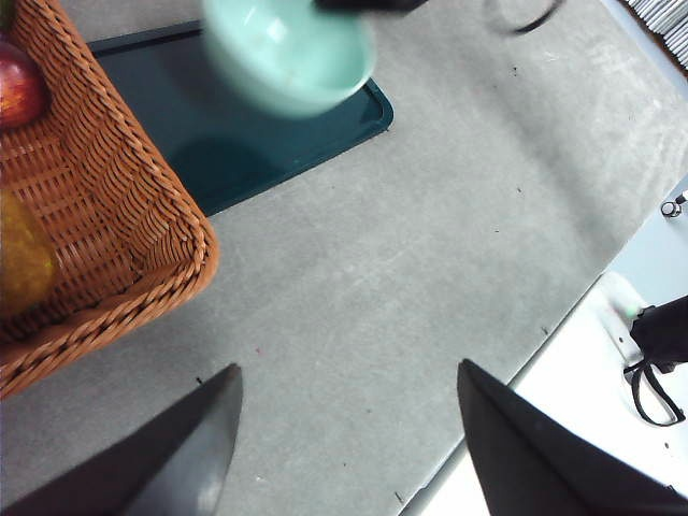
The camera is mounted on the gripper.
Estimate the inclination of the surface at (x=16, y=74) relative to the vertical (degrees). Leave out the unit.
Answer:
56
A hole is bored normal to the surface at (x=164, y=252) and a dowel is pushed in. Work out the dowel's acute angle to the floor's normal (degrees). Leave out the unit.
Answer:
66
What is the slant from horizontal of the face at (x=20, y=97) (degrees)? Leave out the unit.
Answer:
62
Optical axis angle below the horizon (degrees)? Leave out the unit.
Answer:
55
